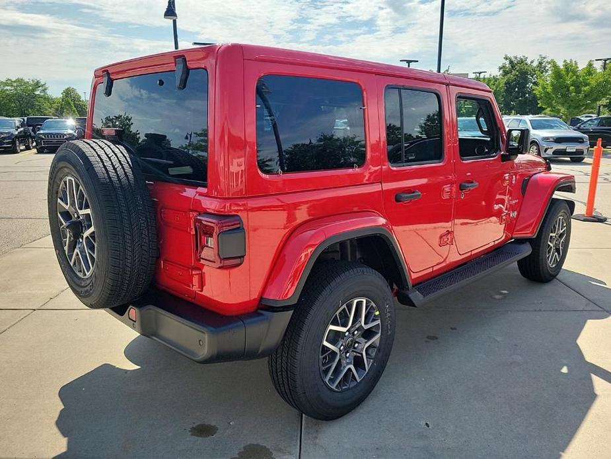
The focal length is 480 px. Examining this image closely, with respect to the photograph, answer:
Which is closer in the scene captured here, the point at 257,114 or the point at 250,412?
the point at 257,114

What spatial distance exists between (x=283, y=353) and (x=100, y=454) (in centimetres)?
107

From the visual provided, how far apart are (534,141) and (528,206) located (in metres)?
13.6

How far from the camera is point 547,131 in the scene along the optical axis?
16.5 m

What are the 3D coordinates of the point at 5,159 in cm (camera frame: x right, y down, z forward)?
(-1200, -279, 1902)

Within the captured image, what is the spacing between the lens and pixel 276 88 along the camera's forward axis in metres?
2.32

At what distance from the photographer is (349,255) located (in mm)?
2893

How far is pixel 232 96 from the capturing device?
7.08 feet

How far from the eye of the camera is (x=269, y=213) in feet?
7.46

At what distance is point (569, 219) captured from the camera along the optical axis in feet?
16.4

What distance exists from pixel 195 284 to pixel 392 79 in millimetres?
1714

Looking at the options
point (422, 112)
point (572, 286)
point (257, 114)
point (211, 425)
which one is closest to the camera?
point (257, 114)

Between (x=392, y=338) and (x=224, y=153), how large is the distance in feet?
5.24

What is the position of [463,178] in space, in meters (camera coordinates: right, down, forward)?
(1.17, -0.38, 3.51)

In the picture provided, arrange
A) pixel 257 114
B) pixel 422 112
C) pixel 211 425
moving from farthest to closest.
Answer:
pixel 422 112 > pixel 211 425 > pixel 257 114

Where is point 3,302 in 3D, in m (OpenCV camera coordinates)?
(-2.76, 0.67, 4.34)

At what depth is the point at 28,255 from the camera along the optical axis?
19.0 feet

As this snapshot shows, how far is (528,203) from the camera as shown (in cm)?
442

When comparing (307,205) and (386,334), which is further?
(386,334)

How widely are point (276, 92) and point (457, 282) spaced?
2053 millimetres

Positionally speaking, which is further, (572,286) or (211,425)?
(572,286)

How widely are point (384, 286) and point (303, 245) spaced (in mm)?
729

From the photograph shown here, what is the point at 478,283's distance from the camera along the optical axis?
4.96 meters
